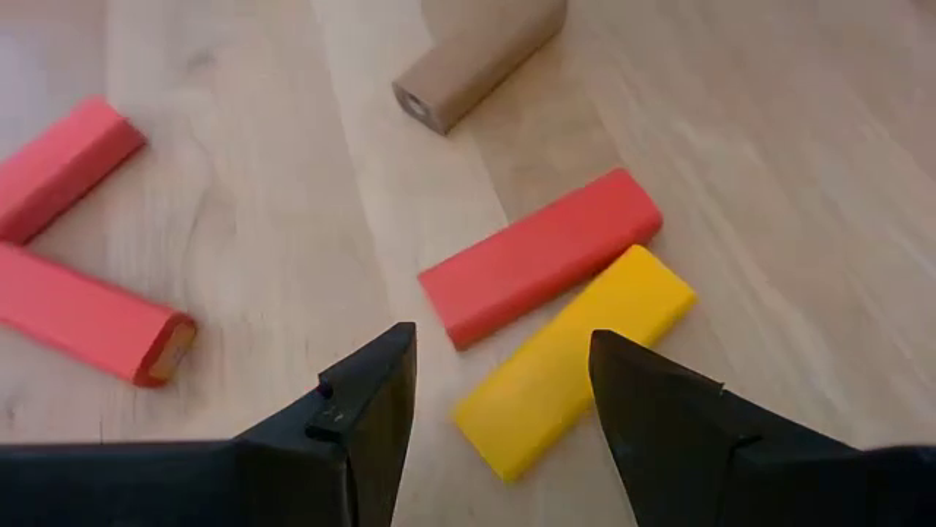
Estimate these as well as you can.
[request] Work out how far left or right the red block at [540, 255] is from the claw. Reply in plain English.
[reply] The horizontal offset in the image from the tool tip to the red block at [540, 255] is 1.0 centimetres right.
[request] Tell me the sideways distance I'd have to cover to line up with the yellow block at [575, 360]. Reply in plain English.
[reply] The TCP must translate sideways to align with the yellow block at [575, 360], by 1.8 centimetres right.
[request] Does the hand have to go higher or lower in its camera image to point at the yellow block at [575, 360]? Reply in plain English.
[reply] Judging by the wrist camera, the tool tip reaches alignment with the yellow block at [575, 360] by moving down.
[request] How much further along its pointing direction must the tool tip go to reach the level of the yellow block at [575, 360]? Reply in plain English.
[reply] The approach depth from the fingertips to the yellow block at [575, 360] is about 1.5 centimetres.
[request] Robot, how far forward along the gripper's axis is the red block at [540, 255] from your fingertips? Reply in plain English.
[reply] Ignoring sideways offset, the red block at [540, 255] is ahead of the fingertips along the gripper's pointing direction by 3.8 centimetres.
[request] From the hand camera, give the red block at [540, 255]'s vertical offset from the gripper centerline. Reply in plain English.
[reply] In gripper coordinates, the vertical delta from the gripper's pointing axis to the red block at [540, 255] is 1.1 centimetres up.
